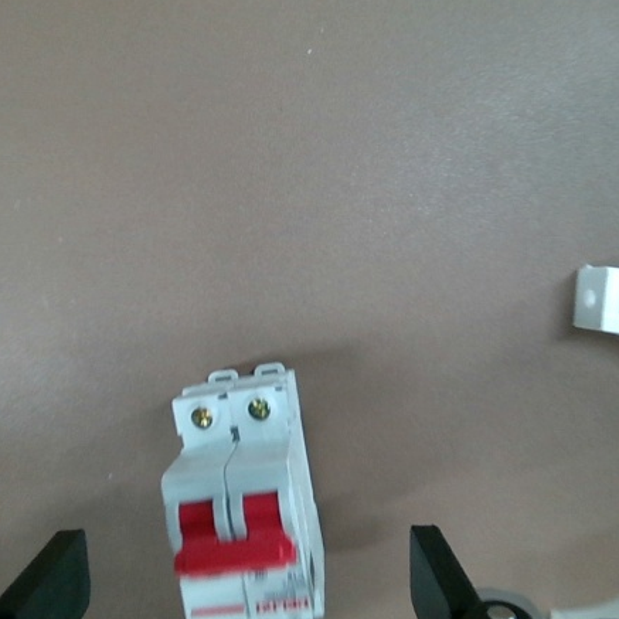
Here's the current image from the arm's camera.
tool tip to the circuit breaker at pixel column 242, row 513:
25 millimetres
